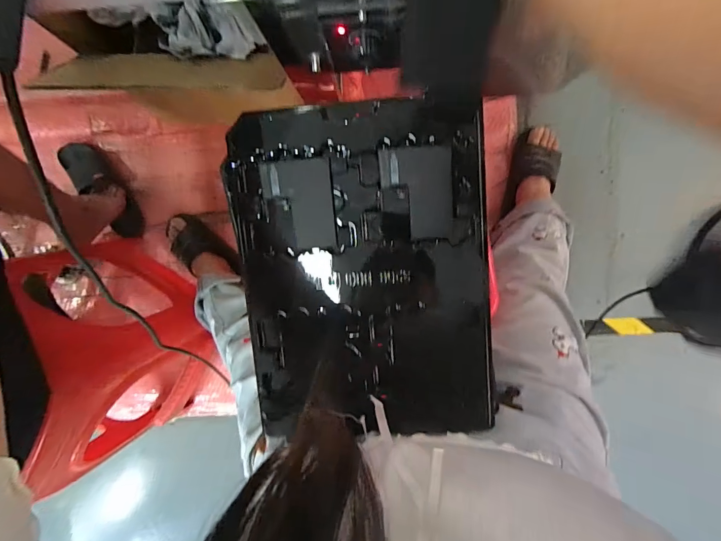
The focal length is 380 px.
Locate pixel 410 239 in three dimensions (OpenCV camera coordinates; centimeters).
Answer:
(4.4, -2.7, 33.1)

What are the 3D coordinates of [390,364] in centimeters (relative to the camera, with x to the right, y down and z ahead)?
(2.8, 8.5, 34.5)

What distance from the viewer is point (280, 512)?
0.165m

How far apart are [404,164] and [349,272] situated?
103 millimetres

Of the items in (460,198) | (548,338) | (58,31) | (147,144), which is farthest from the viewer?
(147,144)

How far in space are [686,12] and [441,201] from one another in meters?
0.233

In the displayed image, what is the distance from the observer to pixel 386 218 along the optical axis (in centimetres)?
33.0

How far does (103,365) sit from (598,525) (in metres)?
0.700

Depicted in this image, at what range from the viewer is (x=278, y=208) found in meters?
0.335

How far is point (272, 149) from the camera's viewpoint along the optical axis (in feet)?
1.066

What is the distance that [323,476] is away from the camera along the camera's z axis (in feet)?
0.581

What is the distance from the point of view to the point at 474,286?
33.1 centimetres

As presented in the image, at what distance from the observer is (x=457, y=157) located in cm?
31.6

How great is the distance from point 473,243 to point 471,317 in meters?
0.065

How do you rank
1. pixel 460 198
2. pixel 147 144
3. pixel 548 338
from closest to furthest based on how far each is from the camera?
pixel 460 198
pixel 548 338
pixel 147 144

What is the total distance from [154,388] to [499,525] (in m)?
1.106

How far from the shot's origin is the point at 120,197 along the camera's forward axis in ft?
3.142

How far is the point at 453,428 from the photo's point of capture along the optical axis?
1.106 feet

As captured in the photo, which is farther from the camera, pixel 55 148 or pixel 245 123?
pixel 55 148

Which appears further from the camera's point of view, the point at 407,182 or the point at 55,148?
the point at 55,148

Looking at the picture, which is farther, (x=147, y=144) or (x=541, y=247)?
(x=147, y=144)

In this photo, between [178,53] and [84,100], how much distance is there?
449mm

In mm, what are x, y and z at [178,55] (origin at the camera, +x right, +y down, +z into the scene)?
(-284, -338, 608)
